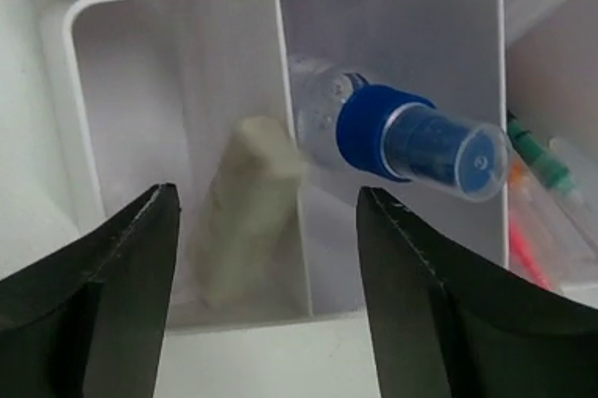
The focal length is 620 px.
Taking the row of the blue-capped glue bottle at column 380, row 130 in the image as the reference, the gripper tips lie below it.
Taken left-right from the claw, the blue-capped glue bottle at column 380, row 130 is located 2.8 cm right.
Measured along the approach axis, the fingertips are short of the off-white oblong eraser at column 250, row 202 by 0.5 cm.
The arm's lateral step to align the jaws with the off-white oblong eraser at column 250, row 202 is 0.4 cm left.
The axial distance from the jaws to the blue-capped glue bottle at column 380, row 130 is 1.2 cm.
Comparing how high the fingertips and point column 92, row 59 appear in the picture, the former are lower.
